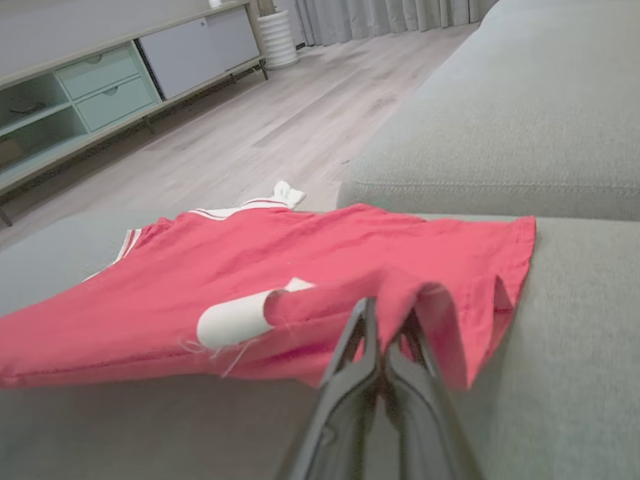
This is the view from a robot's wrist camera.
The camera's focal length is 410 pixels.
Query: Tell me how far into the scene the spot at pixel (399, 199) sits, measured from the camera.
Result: 553 mm
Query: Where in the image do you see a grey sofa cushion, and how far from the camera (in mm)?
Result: (595, 410), 184 mm
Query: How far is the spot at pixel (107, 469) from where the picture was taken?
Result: 245 mm
